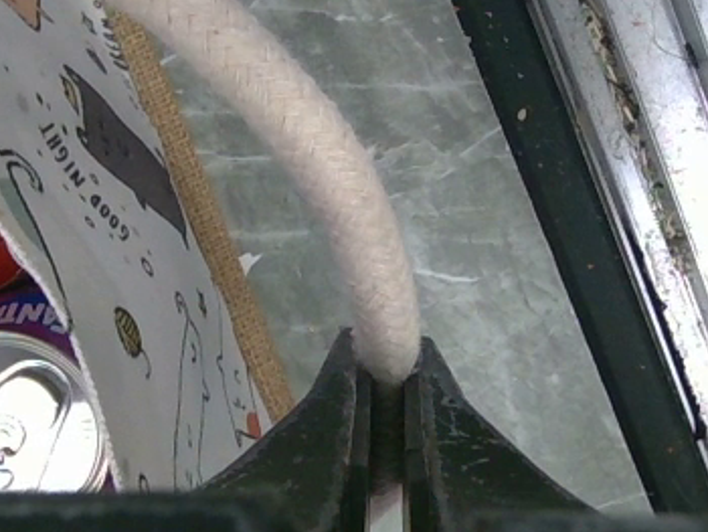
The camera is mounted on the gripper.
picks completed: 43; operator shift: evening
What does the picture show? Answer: A dark gripper grasps a thick, pale woven rope handle beside a printed fabric container with a drink can inside, above a grey-green surface.
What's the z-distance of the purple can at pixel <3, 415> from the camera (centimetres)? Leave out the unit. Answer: 19.5
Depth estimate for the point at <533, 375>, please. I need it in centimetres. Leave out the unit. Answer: 30.2
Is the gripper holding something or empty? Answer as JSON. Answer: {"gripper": "holding something"}
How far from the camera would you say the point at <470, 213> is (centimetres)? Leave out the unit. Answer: 29.5
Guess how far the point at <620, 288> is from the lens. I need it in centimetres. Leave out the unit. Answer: 30.8
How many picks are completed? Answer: 43 picks have been completed.
